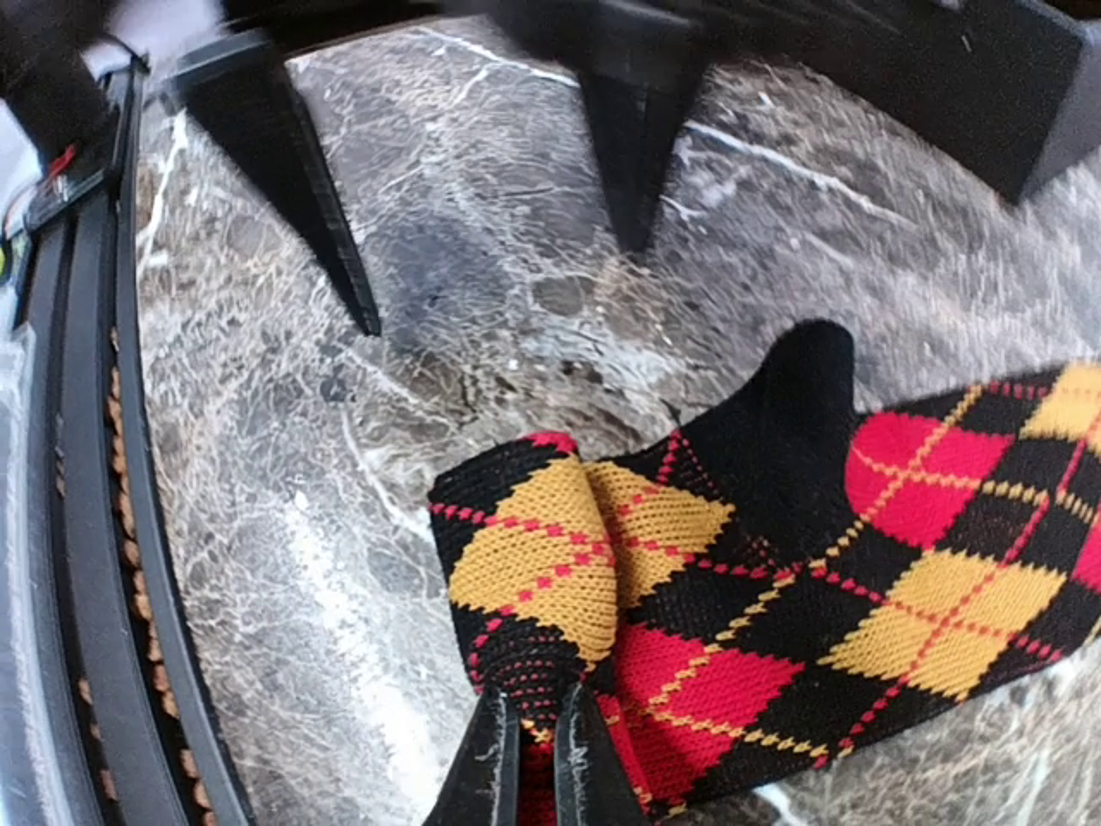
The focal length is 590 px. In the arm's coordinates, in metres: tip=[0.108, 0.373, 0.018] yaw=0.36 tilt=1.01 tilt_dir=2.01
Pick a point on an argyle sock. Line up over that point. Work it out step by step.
Argyle sock: at (778, 585)
Going straight down, the gripper lands at: (537, 712)
Offset right in the image ≈ 0.047 m
Offset up in the image ≈ 0.022 m
Image right, in the arm's axes = (cos(yaw), sin(yaw)) = (cos(0.36), sin(0.36)) = (0.936, 0.352)
Image up, in the arm's axes = (-sin(yaw), cos(yaw)) = (-0.352, 0.936)
Move = offset right · image right + offset up · image up = 0.047 · (0.936, 0.352) + 0.022 · (-0.352, 0.936) = (0.036, 0.037) m
New position = tip + move = (0.108, 0.373) + (0.036, 0.037) = (0.144, 0.410) m
Distance to move = √(0.036² + 0.037²) = 0.052 m
Lined up already (within 0.02 m)? 0.052 ≥ 0.02, so no
